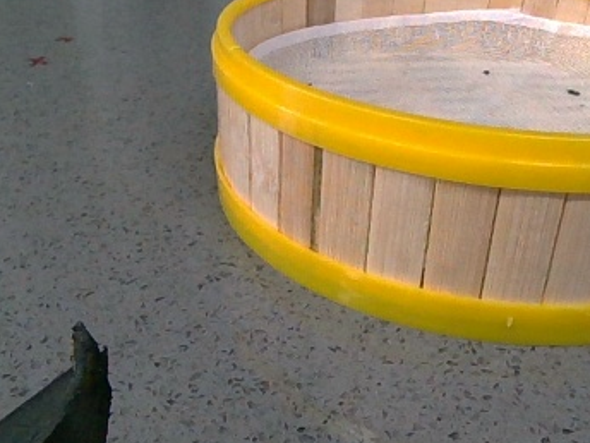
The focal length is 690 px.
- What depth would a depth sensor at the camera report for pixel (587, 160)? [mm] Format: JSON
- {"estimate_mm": 173}
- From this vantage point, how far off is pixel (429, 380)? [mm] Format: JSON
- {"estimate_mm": 191}
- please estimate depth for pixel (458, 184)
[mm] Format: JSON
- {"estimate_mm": 182}
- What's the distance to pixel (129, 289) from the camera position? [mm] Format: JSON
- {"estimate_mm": 225}
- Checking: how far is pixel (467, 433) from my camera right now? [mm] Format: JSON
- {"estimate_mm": 174}
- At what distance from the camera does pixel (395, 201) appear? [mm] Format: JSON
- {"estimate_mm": 192}
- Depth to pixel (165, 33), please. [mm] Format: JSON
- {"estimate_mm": 478}
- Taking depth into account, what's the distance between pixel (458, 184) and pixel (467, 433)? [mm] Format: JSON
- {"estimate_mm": 65}
